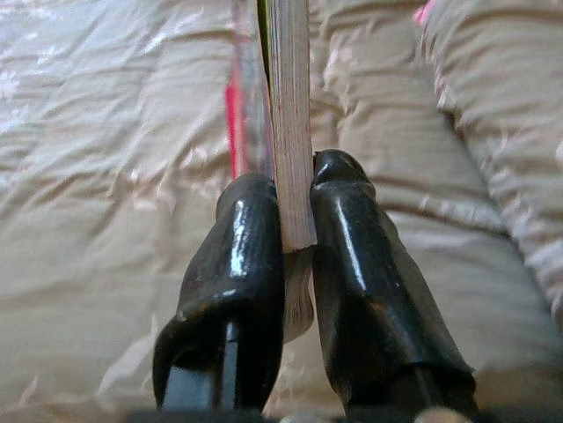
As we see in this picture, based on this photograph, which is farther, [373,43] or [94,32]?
[94,32]

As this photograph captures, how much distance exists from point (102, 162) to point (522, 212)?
443 mm

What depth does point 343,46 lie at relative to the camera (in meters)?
0.541

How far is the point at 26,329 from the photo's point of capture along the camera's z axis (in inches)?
12.48

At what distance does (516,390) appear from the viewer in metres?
0.247

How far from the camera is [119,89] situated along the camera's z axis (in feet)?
1.736

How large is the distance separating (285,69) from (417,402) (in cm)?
7.1

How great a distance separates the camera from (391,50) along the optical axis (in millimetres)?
518

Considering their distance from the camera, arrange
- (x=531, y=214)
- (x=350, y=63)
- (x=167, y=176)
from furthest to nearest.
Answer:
(x=350, y=63) → (x=167, y=176) → (x=531, y=214)

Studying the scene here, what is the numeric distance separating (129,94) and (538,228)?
1.708ft

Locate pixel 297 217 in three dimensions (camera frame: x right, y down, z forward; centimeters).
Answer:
(0.4, 0.2, 7.4)

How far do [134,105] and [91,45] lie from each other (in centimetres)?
21.0

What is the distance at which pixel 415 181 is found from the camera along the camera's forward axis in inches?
14.12

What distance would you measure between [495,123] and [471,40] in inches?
4.74

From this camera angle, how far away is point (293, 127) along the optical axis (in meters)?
0.078

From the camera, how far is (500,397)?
0.249 meters

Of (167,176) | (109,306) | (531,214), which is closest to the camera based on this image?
(531,214)

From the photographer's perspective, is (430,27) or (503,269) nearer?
(503,269)

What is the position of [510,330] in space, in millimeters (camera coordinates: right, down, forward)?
(174, 92, 261)

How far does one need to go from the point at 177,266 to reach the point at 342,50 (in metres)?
0.404

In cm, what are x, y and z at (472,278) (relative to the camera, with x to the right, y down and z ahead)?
(16.1, 5.8, 28.9)

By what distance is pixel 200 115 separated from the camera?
0.474 meters

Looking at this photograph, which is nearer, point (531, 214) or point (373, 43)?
point (531, 214)
